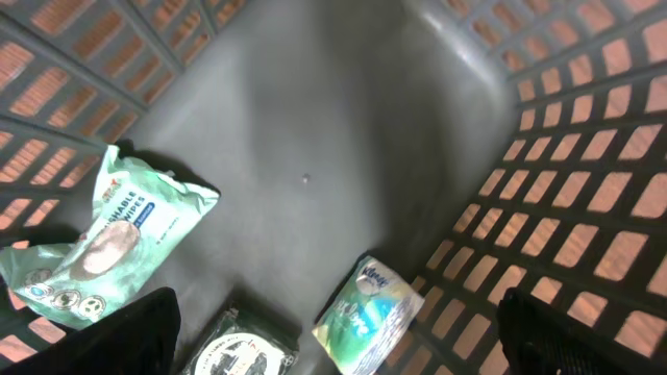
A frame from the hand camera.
For the green wipes pack at <75, 280> to get to the green packet at <246, 348>, it must be dragged across the image to the right.
Toward the green wipes pack at <75, 280>, the green packet at <246, 348> must move in the image in this vertical direction: up.
